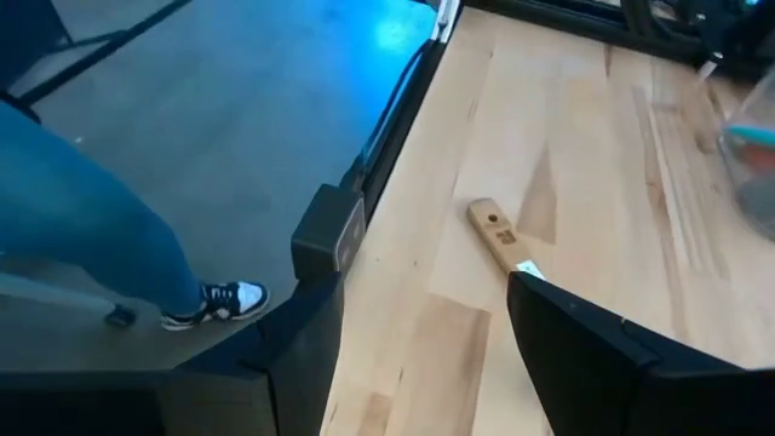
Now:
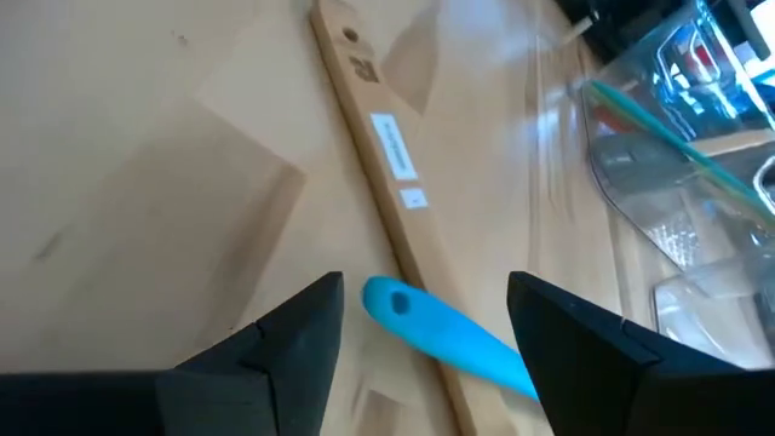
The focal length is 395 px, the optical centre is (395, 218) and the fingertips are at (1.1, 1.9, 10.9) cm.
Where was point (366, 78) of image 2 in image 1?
[508, 242]
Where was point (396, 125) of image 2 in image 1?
[535, 265]
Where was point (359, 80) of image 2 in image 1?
[504, 246]
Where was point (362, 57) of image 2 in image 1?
[503, 229]
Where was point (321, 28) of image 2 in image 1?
[475, 222]
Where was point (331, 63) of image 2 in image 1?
[486, 240]
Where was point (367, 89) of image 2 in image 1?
[510, 249]
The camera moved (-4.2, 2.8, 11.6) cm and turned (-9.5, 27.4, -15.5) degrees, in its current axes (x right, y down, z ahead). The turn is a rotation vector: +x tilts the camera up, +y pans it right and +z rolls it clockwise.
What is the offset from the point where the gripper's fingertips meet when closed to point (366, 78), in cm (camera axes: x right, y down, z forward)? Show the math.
Match in image 1: (508, 242)
Lens distortion: small
Corrected for the turn = (508, 242) rotated by (9.5, -27.4, 15.5) degrees = (316, 179)
Parallax in y = 179 − 78 = 101 px
Pixels from centre = 179 − 218 = -39 px
Depth = (focal length × move down − pixels from centre × move ahead) / parallax = (395 × 2.8 − (-39) × 11.6) / 101 = (1106 − (-452.4)) / 101 = 1558.4 / 101 = 15.4 cm
Right of the camera = (x − centre x) × depth / focal length = (366 − 395) × 15.4 / 395 = -1.1 cm
Down from the camera = (y − centre y) × depth / focal length = (78 − 218) × 15.4 / 395 = -5.5 cm
Offset = (right, down, depth) − fingertips = (-1.1, -5.5, 15.4) − (1.1, 1.9, 10.9) = (-2.2, -7.4, 4.5) cm
Between the fingers? no
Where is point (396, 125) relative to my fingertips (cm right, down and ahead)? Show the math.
Match in image 1: (535, 265)
Lens distortion: small
Corrected for the turn = (535, 265) rotated by (9.5, -27.4, 15.5) degrees = (334, 207)
Parallax in y = 207 − 125 = 82 px
Pixels from centre = 207 − 218 = -11 px
Depth = (focal length × move down − pixels from centre × move ahead) / parallax = (395 × 2.8 − (-11) × 11.6) / 82 = (1106 − (-127.6)) / 82 = 1233.6 / 82 = 15.0 cm
Right of the camera = (x − centre x) × depth / focal length = (396 − 395) × 15.0 / 395 = 0.0 cm
Down from the camera = (y − centre y) × depth / focal length = (125 − 218) × 15.0 / 395 = -3.5 cm
Offset = (right, down, depth) − fingertips = (0.0, -3.5, 15.0) − (1.1, 1.9, 10.9) = (-1.1, -5.4, 4.1) cm
Between the fingers? no
